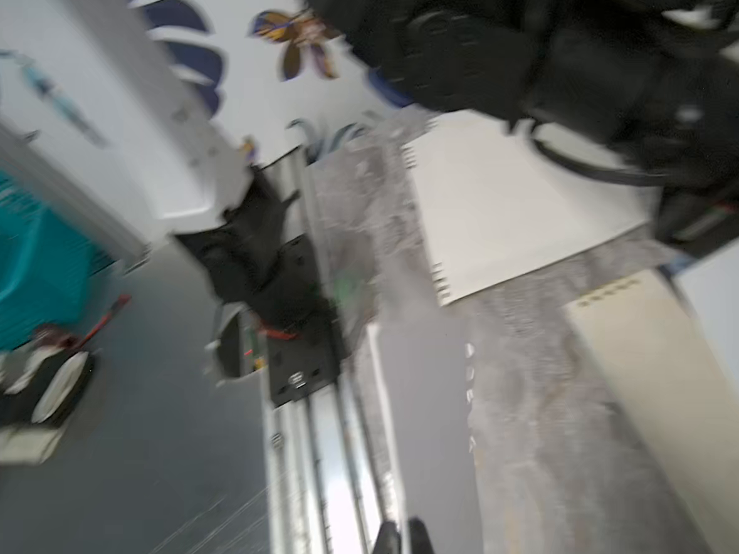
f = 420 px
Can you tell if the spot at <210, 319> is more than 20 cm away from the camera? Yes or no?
Yes
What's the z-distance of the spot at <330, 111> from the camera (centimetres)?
64.0 cm or so.
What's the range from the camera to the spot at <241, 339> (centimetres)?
Depth: 45.4 cm.
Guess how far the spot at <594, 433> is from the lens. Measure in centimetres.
The spot at <594, 433> sits about 25.9 cm away.
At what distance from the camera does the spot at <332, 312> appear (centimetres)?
It's 43.1 cm away.
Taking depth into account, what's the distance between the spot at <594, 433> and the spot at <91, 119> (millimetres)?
Straight line: 356 mm.
